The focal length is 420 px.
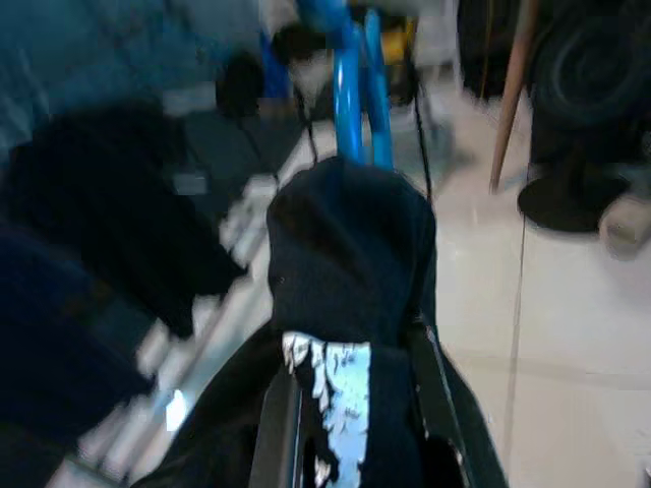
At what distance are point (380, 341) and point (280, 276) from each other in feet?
0.09

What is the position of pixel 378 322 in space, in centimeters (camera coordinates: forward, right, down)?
(8.6, 1.1, 1.7)

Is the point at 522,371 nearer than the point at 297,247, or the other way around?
the point at 297,247

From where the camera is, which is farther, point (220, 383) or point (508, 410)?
point (508, 410)

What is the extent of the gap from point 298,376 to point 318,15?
0.11m

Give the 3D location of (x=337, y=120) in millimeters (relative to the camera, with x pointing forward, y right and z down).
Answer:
(136, 3, -40)

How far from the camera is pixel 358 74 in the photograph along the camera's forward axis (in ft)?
0.51

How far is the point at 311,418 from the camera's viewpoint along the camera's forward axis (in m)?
0.07

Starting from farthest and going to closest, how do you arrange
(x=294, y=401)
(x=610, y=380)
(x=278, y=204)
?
(x=610, y=380), (x=278, y=204), (x=294, y=401)

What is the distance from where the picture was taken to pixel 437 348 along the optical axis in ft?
0.30

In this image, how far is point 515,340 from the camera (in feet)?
3.32

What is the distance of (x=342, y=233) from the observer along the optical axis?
0.10 metres

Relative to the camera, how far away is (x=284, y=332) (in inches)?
3.24

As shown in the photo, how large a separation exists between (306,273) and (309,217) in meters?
0.01

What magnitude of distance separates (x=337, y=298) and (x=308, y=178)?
0.03m

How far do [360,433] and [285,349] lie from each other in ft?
0.07

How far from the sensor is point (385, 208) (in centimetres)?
10.1

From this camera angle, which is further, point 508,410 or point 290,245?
point 508,410

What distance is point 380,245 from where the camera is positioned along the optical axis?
0.10 meters

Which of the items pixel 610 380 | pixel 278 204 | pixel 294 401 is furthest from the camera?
pixel 610 380

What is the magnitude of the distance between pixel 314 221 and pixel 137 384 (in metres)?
0.90

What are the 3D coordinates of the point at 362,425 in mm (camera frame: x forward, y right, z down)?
(74, 6, 33)

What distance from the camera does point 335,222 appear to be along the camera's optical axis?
0.314 feet
